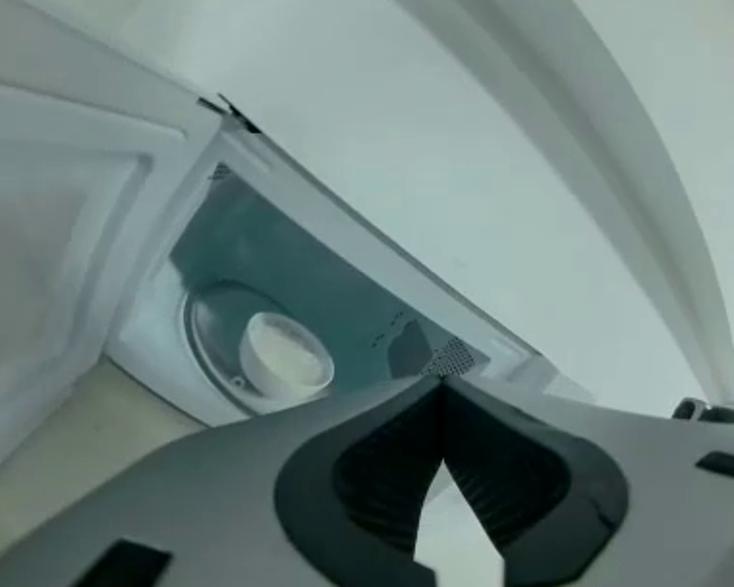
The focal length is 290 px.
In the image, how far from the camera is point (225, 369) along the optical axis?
282 mm

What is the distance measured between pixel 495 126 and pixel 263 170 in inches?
17.15

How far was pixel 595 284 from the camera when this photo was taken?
574 millimetres

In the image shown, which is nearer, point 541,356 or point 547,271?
point 541,356

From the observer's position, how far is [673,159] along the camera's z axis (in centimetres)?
31.4

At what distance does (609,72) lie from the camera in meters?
0.277

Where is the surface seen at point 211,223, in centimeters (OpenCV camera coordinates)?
(-19.4, -7.8, 35.0)

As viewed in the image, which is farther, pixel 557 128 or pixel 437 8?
pixel 557 128

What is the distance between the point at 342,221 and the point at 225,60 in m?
0.399

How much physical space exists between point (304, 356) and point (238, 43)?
0.457m

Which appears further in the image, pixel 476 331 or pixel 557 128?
pixel 557 128

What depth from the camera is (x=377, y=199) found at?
459mm

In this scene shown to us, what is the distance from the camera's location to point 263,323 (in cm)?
29.8

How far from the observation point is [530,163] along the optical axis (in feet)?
1.479

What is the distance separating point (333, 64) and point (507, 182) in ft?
1.205

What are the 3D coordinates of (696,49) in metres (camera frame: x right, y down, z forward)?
(0.701, -0.513, 0.222)

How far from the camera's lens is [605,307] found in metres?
0.607
